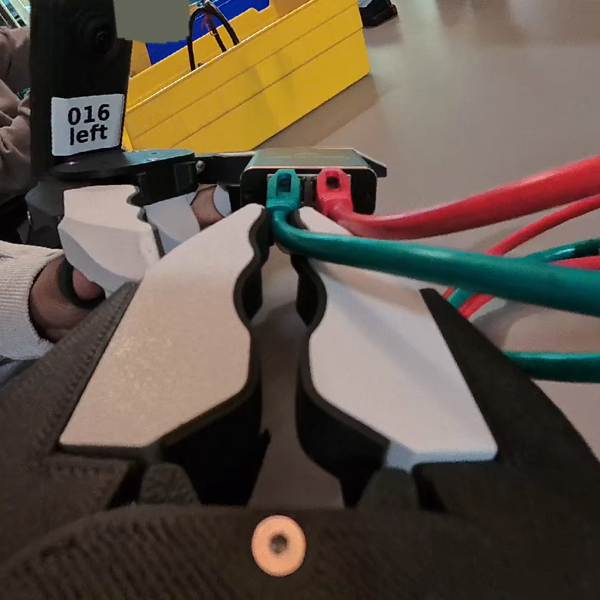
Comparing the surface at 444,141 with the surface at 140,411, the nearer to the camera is the surface at 140,411.
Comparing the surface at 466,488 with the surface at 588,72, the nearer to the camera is the surface at 466,488.
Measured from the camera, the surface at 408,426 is 0.07 m away.
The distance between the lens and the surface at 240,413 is 0.07 m.
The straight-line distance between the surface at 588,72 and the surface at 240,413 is 0.37 m.
